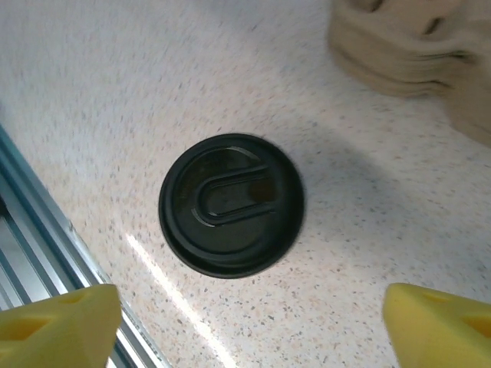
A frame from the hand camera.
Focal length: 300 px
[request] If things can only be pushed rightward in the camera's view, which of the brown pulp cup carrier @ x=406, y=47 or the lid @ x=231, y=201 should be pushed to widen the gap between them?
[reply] The brown pulp cup carrier
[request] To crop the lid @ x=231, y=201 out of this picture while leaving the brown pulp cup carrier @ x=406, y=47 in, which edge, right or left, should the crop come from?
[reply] Left
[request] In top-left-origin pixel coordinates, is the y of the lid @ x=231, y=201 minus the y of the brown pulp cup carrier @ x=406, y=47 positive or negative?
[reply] Positive
